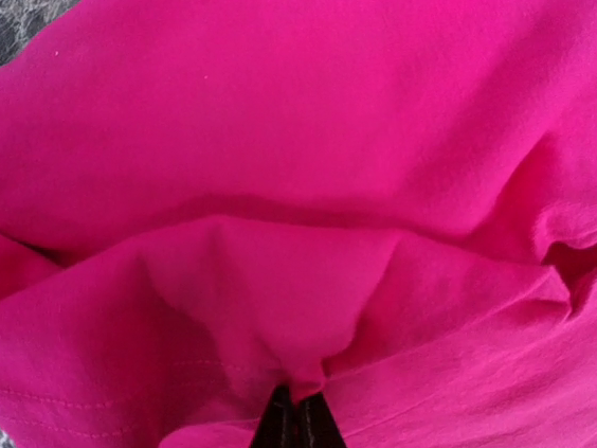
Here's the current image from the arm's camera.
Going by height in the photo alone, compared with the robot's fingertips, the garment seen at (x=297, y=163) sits higher.
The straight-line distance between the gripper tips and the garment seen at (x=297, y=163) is 65 millimetres.
